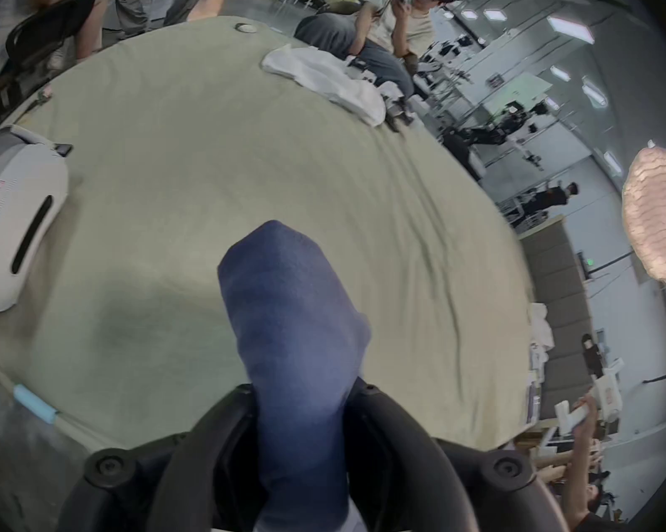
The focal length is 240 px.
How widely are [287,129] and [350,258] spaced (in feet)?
0.876

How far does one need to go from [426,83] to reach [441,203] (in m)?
3.944

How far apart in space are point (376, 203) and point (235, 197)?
10.44 inches

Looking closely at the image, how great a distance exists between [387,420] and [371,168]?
500 mm

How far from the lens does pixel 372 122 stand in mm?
583

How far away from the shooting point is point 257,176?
0.315m

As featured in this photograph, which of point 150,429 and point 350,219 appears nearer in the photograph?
point 150,429

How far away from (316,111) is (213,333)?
1.643 feet

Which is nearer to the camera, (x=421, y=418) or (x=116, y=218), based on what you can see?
(x=116, y=218)

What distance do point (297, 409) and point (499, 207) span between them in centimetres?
352.1

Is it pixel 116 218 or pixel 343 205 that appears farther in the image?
pixel 343 205

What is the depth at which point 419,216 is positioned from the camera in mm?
527

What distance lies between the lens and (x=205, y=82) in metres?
0.328

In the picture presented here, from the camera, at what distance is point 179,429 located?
0.155 meters

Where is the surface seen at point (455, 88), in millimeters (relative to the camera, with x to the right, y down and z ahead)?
(1993, -2799, 2753)

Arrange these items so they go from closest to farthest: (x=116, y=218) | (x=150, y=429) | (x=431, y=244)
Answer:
(x=150, y=429), (x=116, y=218), (x=431, y=244)

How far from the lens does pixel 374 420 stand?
0.070 metres

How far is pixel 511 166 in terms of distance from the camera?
103.26 inches

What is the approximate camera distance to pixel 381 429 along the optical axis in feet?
0.217

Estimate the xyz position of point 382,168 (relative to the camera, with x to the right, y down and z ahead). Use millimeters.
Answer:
(118, -224, 515)

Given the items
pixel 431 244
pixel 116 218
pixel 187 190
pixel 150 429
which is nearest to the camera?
pixel 150 429

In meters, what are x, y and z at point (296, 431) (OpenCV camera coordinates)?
(-0.012, 0.059, 0.070)

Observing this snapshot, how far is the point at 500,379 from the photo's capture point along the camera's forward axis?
546mm
